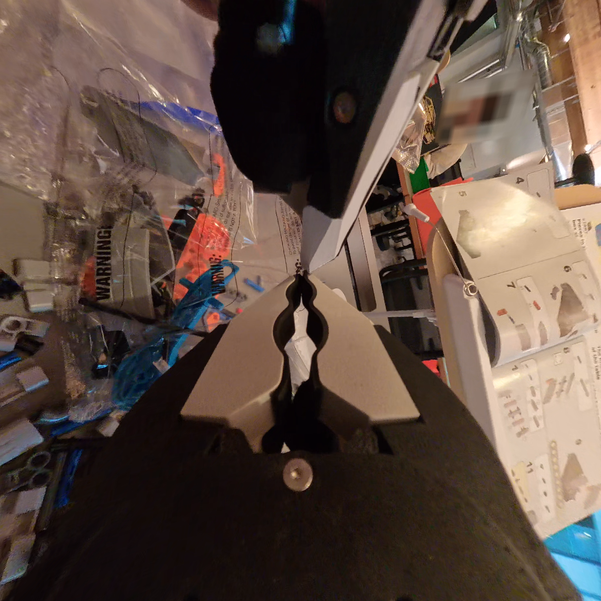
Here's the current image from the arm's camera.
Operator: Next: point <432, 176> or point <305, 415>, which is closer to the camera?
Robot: Point <305, 415>.
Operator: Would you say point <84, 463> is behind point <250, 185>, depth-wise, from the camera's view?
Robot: No.
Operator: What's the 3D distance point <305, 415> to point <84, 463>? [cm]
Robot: Approx. 19.1 centimetres.
